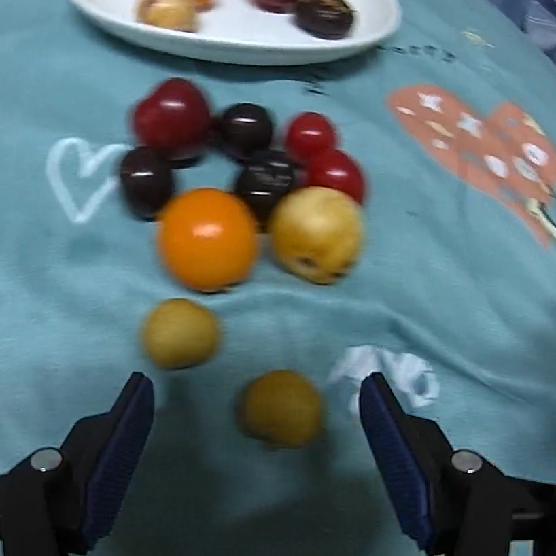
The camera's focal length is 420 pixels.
Q: Tell me if the yellow-brown round fruit at pixel (317, 228) is wider than 64 millimeters.
A: Nope.
Q: How much jaw opening does the orange fruit at pixel (207, 234) require? Give it in mm. Roughly is fine.
A: 37 millimeters.
Q: In this image, is the yellow fruit at pixel (181, 332) narrower than 10 millimeters?
A: Nope.
